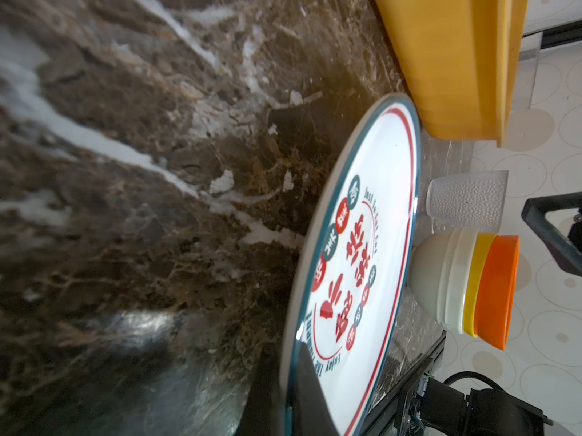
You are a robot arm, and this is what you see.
- Compute the depth of the spot at (x=335, y=135) in camera coordinates. [centimeters] Answer in JSON.
- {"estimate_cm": 15.4}
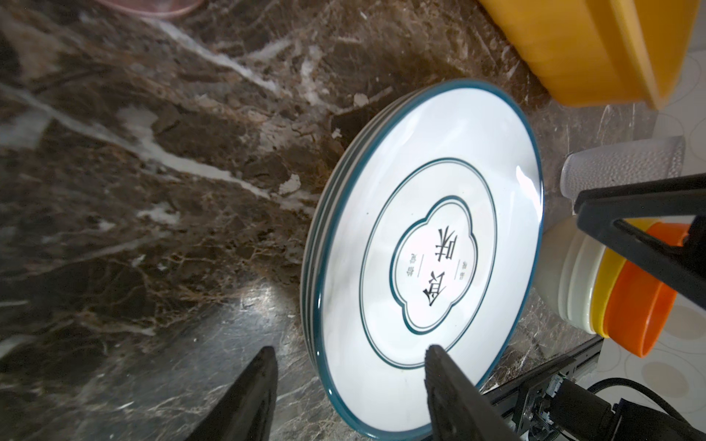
- Compute the depth of the spot at (x=532, y=66) in camera coordinates. [centimeters] Answer in JSON.
- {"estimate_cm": 19.9}
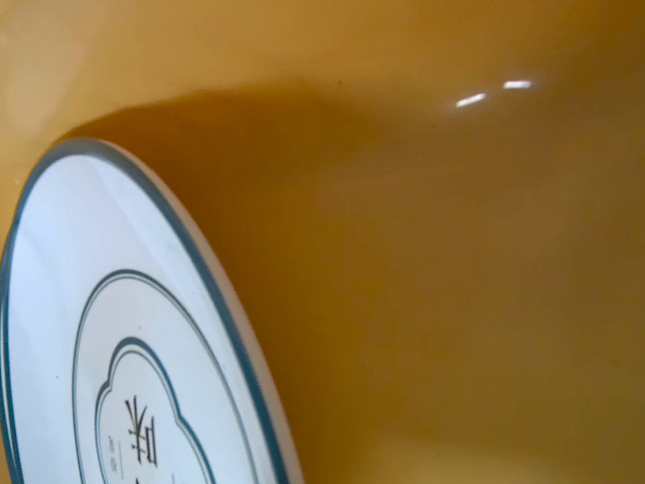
- Compute the depth of the spot at (x=642, y=285) in camera coordinates. [centimeters] Answer in JSON.
- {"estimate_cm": 8.8}
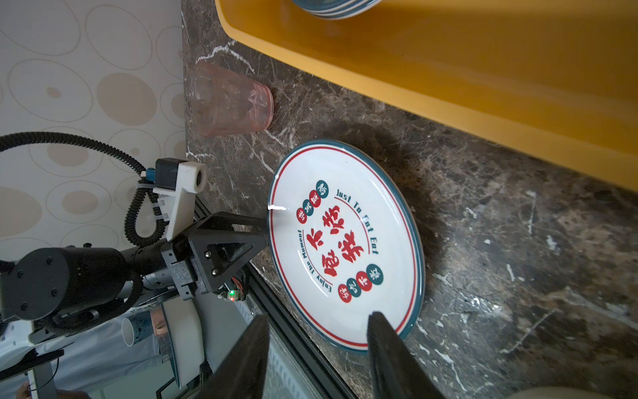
- Compute the depth of the spot at (x=210, y=266) in camera coordinates. [centimeters] Answer in JSON.
- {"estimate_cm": 24.5}
